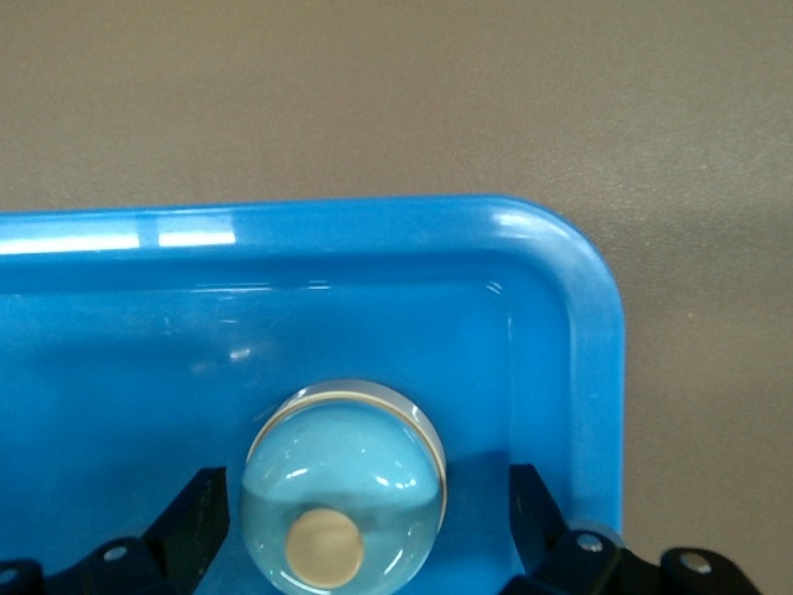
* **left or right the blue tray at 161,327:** Left
